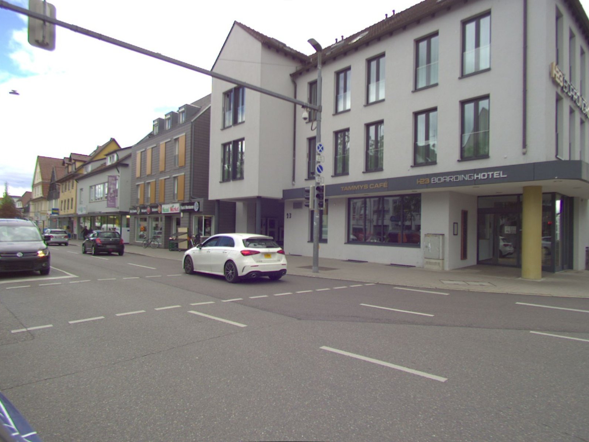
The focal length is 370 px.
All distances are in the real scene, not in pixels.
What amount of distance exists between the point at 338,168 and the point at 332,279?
8765 mm

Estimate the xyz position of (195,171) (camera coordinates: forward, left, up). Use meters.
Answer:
(25.96, 7.03, 3.39)

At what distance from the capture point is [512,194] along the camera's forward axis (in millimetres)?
15250

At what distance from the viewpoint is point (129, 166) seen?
37.7 m

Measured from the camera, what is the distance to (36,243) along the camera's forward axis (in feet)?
39.8

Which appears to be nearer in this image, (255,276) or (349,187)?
(255,276)

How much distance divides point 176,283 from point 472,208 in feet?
42.1

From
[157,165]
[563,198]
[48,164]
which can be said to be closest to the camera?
[563,198]

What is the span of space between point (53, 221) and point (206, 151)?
48322 mm

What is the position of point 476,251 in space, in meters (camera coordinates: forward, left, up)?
(16.51, -8.11, -1.30)

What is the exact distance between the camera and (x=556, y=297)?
32.9 ft

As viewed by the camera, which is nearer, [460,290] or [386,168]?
[460,290]

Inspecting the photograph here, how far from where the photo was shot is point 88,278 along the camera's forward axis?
11.8 m

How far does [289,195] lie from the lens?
20.7 metres

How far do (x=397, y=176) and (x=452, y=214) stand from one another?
115 inches

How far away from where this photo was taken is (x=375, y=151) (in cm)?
1774

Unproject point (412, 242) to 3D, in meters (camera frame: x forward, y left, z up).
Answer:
(18.04, -5.79, -1.01)

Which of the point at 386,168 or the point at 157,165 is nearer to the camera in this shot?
the point at 386,168

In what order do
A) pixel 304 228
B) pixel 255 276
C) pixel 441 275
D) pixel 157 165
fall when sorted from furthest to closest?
1. pixel 157 165
2. pixel 304 228
3. pixel 441 275
4. pixel 255 276

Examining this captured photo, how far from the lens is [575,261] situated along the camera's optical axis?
16104 millimetres

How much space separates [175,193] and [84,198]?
26287mm

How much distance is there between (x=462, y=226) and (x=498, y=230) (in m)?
2.84

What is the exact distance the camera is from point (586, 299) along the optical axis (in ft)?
32.3
